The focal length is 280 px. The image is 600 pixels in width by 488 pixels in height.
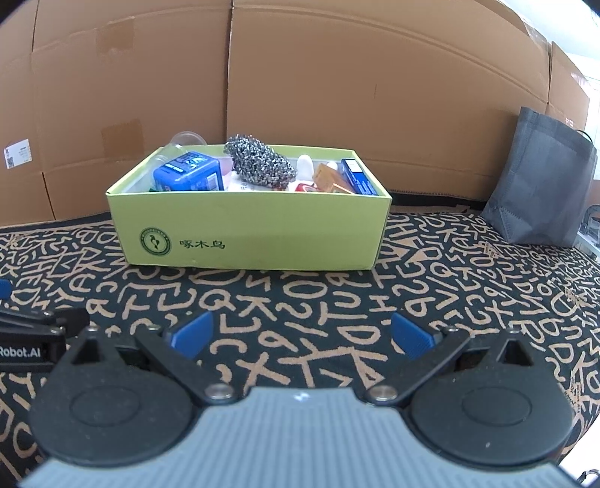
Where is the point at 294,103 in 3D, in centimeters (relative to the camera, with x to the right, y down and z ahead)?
(-1.0, -19.6, 35.8)

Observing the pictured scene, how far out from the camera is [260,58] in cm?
31.4

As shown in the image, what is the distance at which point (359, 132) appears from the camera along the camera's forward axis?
399mm

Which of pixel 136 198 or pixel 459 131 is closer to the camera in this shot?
pixel 136 198

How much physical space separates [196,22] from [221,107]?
0.456 ft

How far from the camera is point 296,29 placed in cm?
29.8

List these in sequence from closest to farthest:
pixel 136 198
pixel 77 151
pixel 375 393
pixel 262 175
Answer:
pixel 375 393, pixel 136 198, pixel 262 175, pixel 77 151

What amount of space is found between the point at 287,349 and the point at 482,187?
1.779 feet

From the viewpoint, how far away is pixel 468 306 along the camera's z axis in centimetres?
24.9

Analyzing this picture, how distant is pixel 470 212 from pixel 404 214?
0.178 meters

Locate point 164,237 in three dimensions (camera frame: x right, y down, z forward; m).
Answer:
(-0.135, -0.004, 0.250)

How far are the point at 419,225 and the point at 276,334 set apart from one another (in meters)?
0.302

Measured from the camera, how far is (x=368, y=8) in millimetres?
289

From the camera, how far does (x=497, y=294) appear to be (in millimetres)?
267

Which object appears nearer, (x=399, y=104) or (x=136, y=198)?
(x=136, y=198)

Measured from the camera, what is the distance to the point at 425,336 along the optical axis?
86 mm

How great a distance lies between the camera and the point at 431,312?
0.791 feet

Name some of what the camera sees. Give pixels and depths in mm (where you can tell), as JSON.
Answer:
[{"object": "orange packet", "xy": [328, 179]}, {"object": "blue carton", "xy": [357, 176], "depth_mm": 302}, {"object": "small white bottle", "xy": [306, 164], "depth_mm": 373}, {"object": "letter-patterned cloth", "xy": [300, 300], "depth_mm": 250}, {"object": "steel wool scrubber", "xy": [260, 167], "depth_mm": 271}, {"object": "grey fabric bag", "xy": [544, 179]}]
